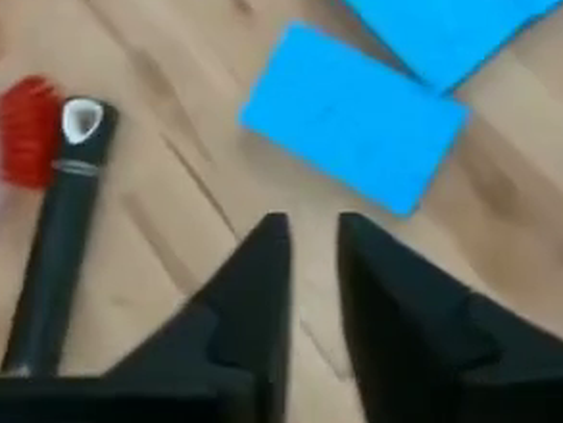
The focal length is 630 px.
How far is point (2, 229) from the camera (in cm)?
38.5
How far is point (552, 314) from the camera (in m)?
0.299
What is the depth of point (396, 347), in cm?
7.5
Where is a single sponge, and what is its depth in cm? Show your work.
Position in the image: (354, 120)
Endpoints: (265, 68), (438, 164)
Apparent span = √((438 - 265)² + (164 - 68)²) = 198 px
Real span ≈ 10.4 cm
Distance = focal length × real span / apparent span = 630 × 10.4 / 198 = 33.1 cm
